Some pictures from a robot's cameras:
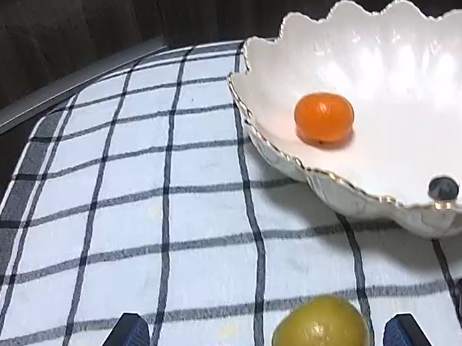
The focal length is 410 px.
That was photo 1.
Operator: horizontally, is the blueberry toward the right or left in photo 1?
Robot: Right.
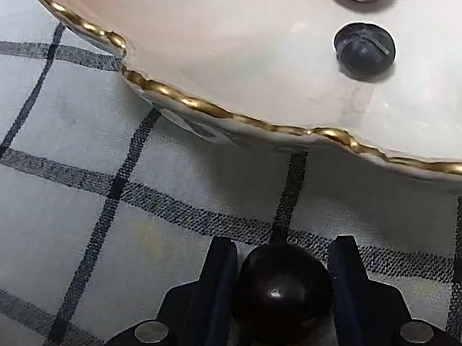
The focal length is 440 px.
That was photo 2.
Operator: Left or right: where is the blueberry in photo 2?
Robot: Right.
